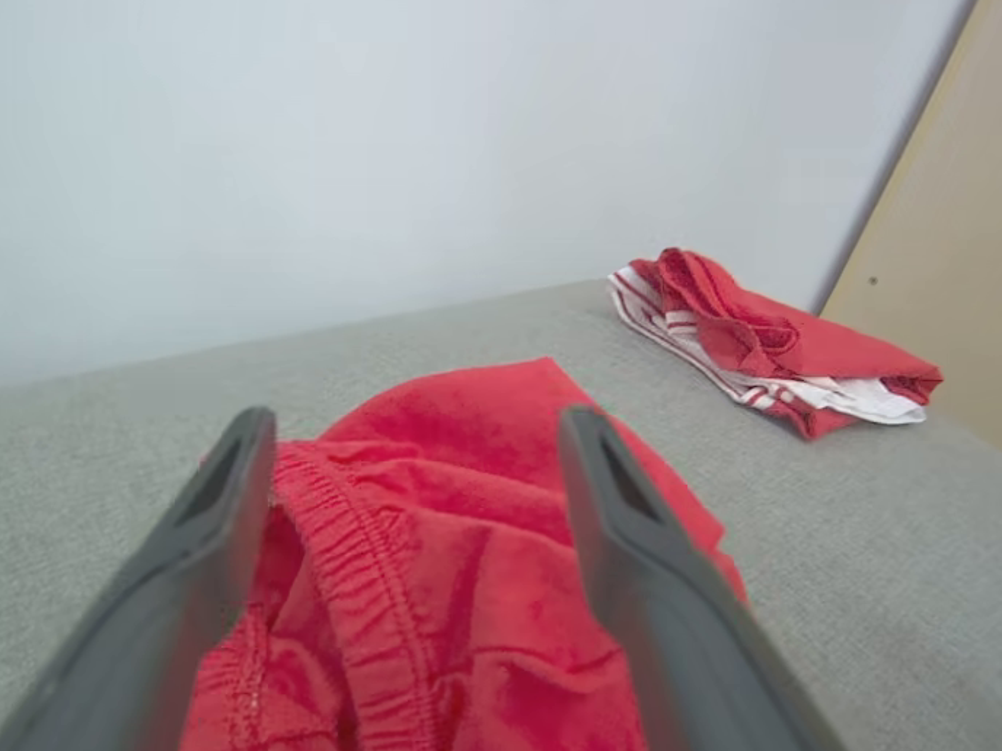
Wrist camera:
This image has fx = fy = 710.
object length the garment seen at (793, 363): 20.0 cm
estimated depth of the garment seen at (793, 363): 40.6 cm
